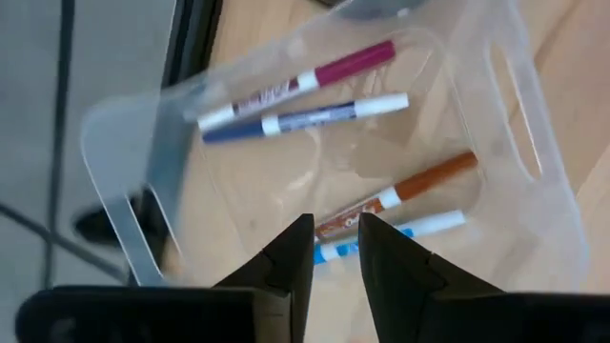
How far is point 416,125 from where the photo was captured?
0.187 m

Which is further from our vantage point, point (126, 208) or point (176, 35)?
point (176, 35)

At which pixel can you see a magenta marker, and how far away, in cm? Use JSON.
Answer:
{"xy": [315, 78], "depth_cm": 18.5}

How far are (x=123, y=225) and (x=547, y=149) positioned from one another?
0.797 ft

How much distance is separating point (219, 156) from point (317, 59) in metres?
0.099

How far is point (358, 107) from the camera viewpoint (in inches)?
7.20

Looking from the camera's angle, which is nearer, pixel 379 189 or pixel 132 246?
pixel 132 246

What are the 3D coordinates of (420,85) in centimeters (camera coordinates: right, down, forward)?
(6.7, -5.3, 18.2)

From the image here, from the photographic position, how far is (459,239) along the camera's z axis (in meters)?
0.198

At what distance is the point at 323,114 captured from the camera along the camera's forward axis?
18.9 cm

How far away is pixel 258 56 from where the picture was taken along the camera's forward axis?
0.204 metres

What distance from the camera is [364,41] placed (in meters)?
0.184

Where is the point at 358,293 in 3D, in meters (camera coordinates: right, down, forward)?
(0.037, 0.086, 0.220)

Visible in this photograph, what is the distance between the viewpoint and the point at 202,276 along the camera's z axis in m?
0.254

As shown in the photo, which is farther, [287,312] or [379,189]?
[379,189]

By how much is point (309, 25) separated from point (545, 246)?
0.649ft

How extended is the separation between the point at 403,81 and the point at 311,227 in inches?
5.03

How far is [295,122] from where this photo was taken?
19.5 cm
